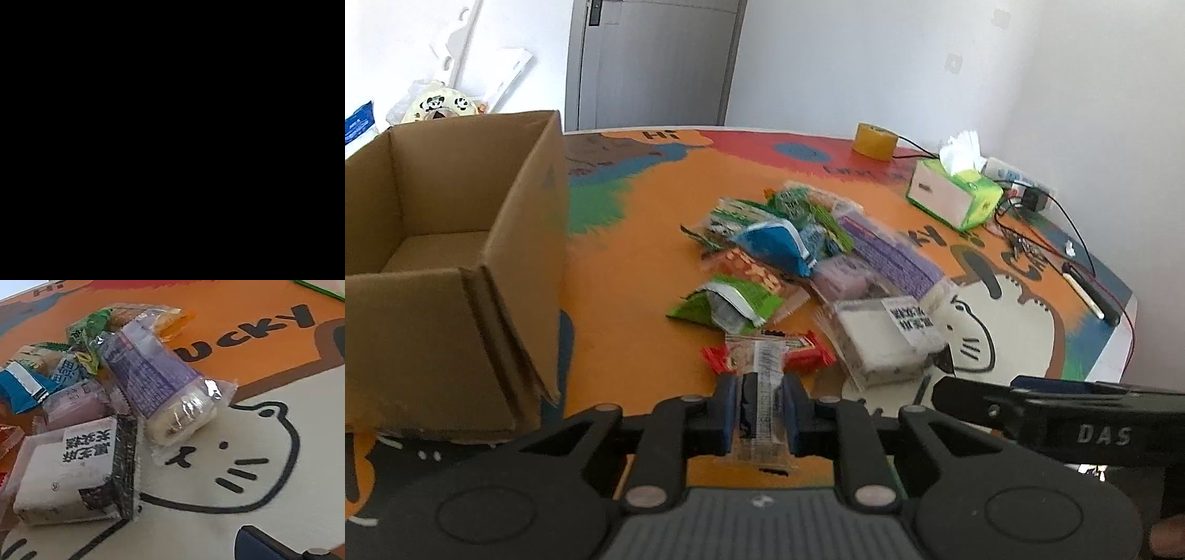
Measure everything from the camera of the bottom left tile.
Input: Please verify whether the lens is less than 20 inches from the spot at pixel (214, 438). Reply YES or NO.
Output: YES.
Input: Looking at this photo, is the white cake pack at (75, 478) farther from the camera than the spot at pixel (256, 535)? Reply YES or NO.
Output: YES.
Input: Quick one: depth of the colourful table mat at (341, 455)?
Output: It's 20.0 centimetres away.
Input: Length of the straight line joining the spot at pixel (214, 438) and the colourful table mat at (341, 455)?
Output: 7.4 centimetres
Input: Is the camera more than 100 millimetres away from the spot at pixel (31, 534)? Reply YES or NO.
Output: YES.
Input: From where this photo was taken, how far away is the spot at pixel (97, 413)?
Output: Close to 24.2 centimetres.
